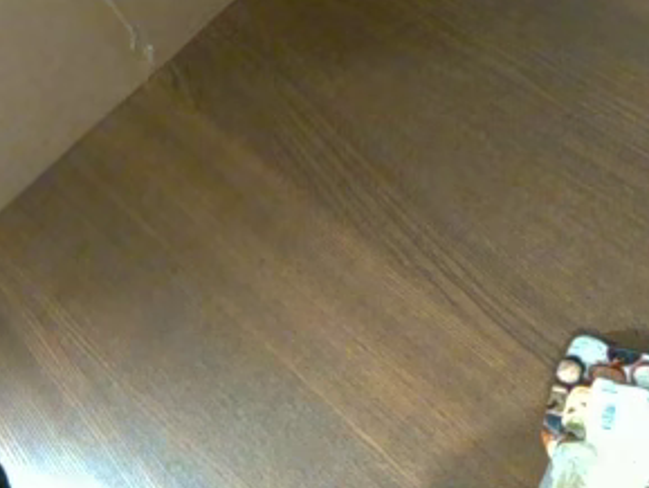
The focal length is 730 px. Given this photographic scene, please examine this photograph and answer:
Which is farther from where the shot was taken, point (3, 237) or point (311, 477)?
point (3, 237)

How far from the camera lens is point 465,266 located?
19.28 inches

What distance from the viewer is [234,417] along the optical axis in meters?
0.49

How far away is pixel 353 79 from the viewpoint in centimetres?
58.8

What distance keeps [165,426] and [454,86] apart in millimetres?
323

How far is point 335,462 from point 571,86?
0.32 m

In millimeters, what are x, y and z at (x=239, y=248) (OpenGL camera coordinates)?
(-60, -3, -549)

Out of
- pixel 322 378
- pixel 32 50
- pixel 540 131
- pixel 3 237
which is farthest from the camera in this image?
pixel 3 237

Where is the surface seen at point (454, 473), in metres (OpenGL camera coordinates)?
(0.079, -0.137, -0.433)

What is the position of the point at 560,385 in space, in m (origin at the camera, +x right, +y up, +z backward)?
(0.142, -0.085, -0.426)

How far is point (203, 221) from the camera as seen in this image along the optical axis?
568 millimetres

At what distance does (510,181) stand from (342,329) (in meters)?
0.16

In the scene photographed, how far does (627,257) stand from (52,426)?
1.332 ft

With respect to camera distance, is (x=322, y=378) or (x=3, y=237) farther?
(x=3, y=237)

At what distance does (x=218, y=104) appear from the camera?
61.7 centimetres

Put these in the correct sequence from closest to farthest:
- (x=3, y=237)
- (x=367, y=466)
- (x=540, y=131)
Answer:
1. (x=367, y=466)
2. (x=540, y=131)
3. (x=3, y=237)

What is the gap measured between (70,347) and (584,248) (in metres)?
0.37

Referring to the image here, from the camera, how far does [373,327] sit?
49.0 cm

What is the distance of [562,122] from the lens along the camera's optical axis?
1.694 feet

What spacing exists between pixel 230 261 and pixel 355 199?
4.03 inches

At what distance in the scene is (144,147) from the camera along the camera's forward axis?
2.032 feet

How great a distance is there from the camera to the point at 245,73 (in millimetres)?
624
